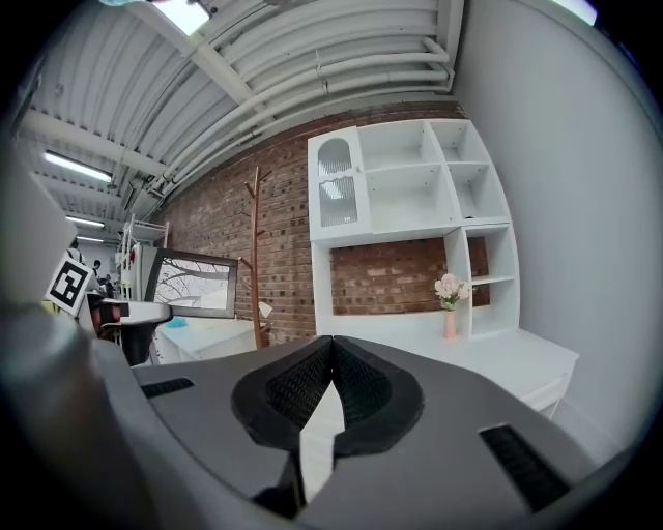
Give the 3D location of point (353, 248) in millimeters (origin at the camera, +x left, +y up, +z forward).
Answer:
(-137, 63, 1016)

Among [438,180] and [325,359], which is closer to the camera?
[325,359]

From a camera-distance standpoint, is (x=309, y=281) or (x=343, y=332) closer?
(x=343, y=332)

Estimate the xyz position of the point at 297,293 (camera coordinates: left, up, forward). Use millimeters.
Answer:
(254, -253, 1104)

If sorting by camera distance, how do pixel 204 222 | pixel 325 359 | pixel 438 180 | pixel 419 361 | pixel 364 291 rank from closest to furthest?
pixel 419 361 < pixel 325 359 < pixel 438 180 < pixel 364 291 < pixel 204 222

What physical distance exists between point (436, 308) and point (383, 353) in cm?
100.6

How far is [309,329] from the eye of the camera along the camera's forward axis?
1.06 m

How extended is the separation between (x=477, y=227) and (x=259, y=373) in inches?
33.67

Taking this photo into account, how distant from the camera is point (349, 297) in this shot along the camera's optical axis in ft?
3.27

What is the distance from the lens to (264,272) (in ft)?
3.94

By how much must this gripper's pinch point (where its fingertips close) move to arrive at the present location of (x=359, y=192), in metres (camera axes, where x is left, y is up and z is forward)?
(-0.135, 0.368, 0.595)

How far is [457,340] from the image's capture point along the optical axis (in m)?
0.54

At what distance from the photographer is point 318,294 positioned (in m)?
0.76

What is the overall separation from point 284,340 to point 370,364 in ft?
4.11

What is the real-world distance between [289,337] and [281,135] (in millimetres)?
1897

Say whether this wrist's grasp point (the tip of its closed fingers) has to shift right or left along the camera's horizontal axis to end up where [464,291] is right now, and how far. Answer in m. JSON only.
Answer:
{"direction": "right", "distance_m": 0.526}

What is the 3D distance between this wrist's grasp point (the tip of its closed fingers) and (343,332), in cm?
85.7

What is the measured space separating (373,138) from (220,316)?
1.10 metres

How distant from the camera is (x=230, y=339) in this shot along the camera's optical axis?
81.9 centimetres

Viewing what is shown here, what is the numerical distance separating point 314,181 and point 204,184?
1.92 metres

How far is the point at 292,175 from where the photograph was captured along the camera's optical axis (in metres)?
1.21

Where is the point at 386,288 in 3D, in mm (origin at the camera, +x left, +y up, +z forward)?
(-336, -185, 936)

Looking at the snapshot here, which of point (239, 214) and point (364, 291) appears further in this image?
point (239, 214)

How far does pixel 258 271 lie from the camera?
1223 millimetres

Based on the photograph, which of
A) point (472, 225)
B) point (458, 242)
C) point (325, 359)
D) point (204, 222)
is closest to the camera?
point (325, 359)

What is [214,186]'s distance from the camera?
1544 mm

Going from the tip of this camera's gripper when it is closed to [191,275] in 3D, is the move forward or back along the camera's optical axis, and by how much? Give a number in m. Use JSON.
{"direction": "forward", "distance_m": 0.116}
